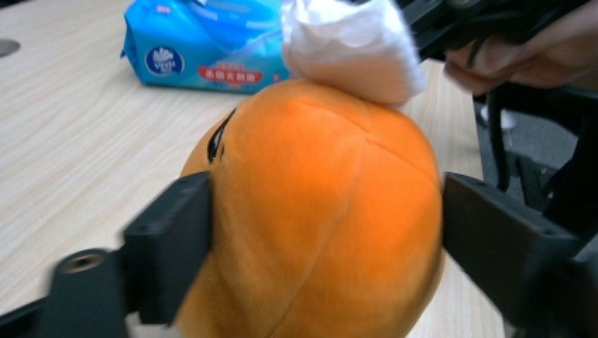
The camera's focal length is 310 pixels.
Pick the nearer of the spot at 277,66 and the spot at 368,255. -> The spot at 368,255.
What's the camera's distance to the spot at 523,176? -> Approximately 123.8 cm.
Work out how far the spot at 543,316 is from the camera's viewpoint. -> Approximately 6.4 cm.
For this image, is the spot at 274,64 less than 70 cm away from the camera? (yes/no) -> Yes.
